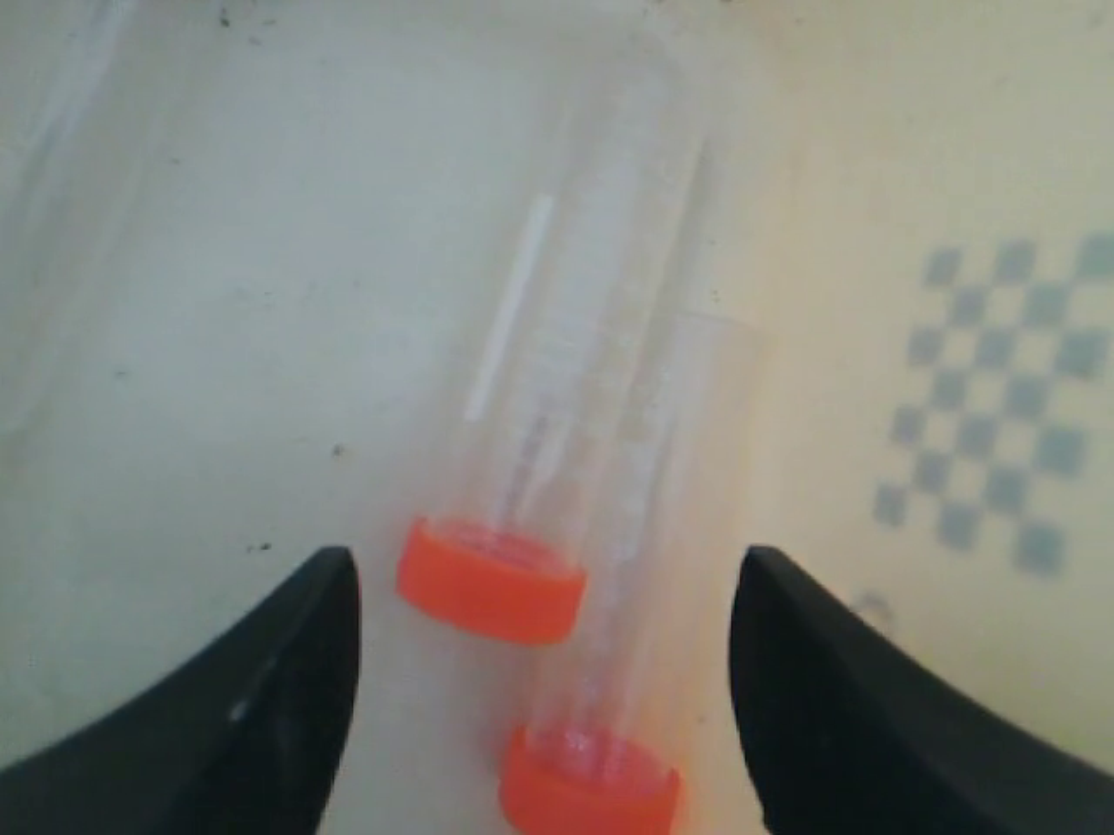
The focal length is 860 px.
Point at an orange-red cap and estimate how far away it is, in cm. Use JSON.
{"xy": [493, 583], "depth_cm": 16.4}
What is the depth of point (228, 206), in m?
0.16
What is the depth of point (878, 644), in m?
0.09
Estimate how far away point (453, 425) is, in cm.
16.8
